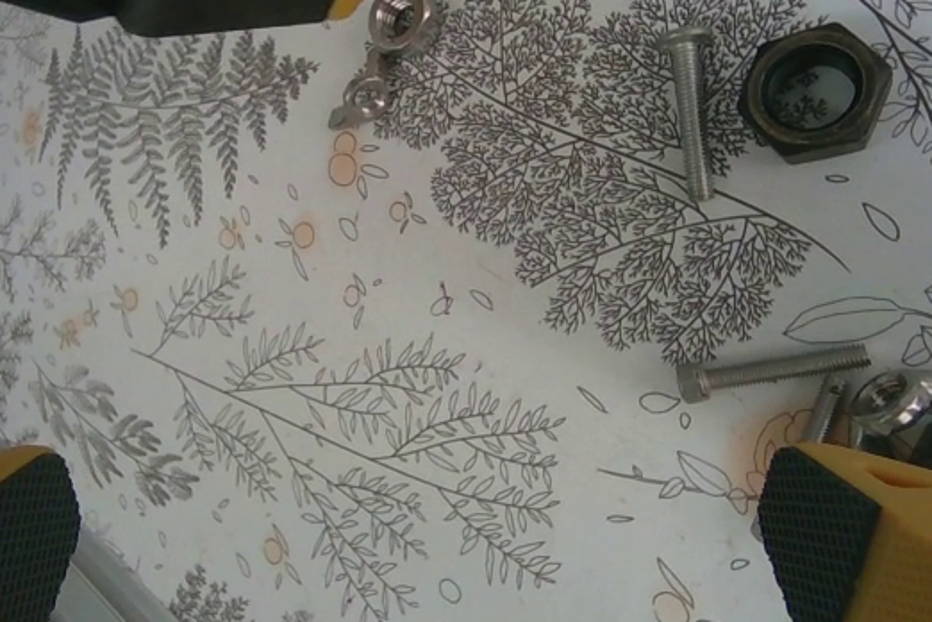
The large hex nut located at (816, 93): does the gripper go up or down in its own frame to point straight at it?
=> up
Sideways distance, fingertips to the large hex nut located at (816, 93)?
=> right by 0.081 m
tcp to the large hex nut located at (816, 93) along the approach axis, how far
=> roughly 0.070 m
